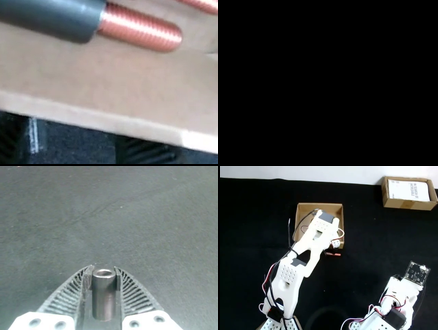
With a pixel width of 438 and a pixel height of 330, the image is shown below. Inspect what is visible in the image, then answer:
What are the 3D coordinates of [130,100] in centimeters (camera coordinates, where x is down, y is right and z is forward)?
(0.6, 0.7, 10.7)

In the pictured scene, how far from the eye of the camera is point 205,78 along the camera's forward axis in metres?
0.133

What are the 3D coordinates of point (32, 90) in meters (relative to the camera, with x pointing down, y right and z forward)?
(0.002, -0.021, 0.094)

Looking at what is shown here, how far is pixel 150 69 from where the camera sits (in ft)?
0.406

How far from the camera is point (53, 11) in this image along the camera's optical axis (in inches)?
4.13

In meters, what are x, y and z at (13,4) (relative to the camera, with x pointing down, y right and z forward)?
(-0.024, -0.029, 0.101)

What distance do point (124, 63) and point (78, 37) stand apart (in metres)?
0.019

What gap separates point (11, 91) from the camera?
0.091 m

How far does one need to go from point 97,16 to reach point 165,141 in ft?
0.146

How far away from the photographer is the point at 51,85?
99 millimetres

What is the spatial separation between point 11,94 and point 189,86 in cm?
6.5

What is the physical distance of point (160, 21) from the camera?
0.408ft

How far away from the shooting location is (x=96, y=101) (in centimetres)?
10.1

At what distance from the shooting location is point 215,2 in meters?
0.117

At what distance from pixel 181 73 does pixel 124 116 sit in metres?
0.039

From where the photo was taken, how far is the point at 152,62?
0.421 feet
